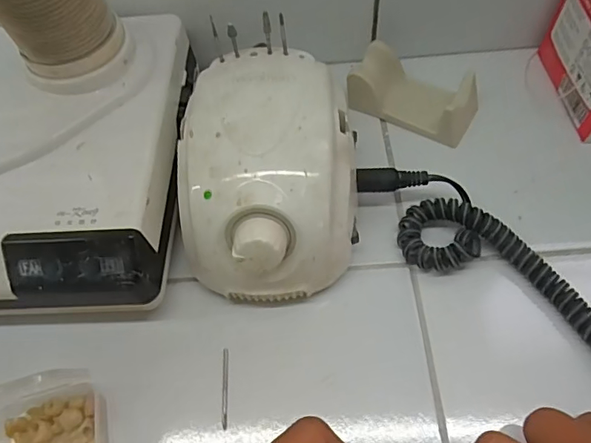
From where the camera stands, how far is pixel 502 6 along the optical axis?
41.6cm

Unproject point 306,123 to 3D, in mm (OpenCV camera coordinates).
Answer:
(6, -55, 260)

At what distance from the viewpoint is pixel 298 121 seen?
259 millimetres

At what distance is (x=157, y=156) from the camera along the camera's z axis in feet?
0.90

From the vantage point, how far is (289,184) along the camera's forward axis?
248 mm

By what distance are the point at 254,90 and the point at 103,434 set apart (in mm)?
207

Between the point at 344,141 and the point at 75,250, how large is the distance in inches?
6.26

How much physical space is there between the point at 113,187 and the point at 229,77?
93mm

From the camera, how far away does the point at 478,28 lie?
1.423 ft

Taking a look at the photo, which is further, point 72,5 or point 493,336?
point 493,336

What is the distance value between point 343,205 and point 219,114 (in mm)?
87

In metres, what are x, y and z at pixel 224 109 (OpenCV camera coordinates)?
(-0.040, -0.064, 0.265)

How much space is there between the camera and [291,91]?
0.27 metres

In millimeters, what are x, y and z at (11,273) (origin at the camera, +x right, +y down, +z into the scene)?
(-152, 28, 249)

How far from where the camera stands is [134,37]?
0.32 m

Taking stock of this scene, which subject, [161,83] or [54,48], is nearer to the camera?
[54,48]

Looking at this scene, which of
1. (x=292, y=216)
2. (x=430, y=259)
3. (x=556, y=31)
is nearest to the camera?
(x=292, y=216)

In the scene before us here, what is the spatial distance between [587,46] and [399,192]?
0.16 meters

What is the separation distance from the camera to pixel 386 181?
29.6 centimetres

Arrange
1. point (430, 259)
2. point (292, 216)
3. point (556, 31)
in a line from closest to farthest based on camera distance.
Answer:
1. point (292, 216)
2. point (430, 259)
3. point (556, 31)

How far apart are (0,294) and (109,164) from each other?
0.09m

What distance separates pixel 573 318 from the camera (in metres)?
0.26
